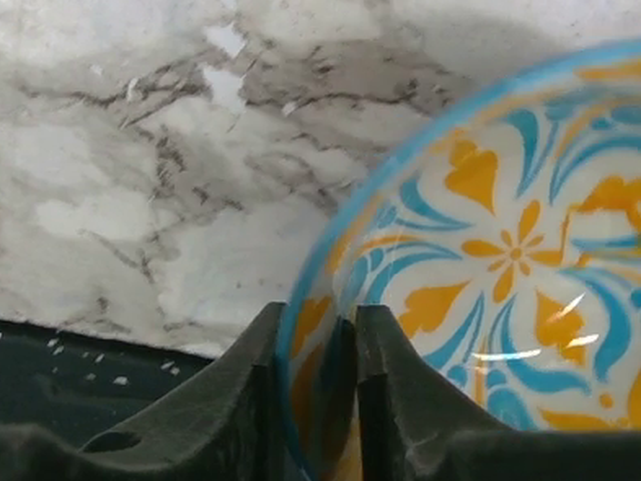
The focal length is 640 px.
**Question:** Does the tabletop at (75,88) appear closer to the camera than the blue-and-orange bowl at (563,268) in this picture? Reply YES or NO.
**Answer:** YES

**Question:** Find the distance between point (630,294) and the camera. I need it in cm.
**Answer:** Somewhere near 16.9 centimetres.

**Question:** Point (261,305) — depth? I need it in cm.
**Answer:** Estimated at 17.2 centimetres.

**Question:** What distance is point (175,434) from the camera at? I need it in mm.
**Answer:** That's 78 millimetres.

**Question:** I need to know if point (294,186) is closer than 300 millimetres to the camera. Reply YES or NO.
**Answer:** YES

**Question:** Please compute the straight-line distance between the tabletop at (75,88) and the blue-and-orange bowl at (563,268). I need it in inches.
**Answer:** Looks like 5.0 inches.

